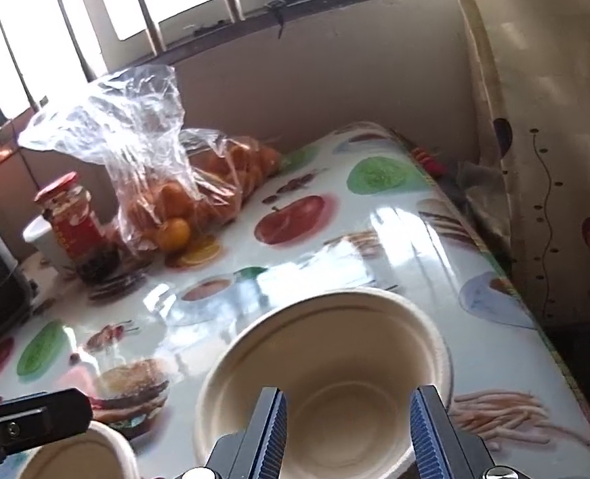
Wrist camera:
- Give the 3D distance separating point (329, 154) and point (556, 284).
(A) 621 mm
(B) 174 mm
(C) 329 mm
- (C)
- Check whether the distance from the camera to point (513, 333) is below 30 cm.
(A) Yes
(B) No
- (A)
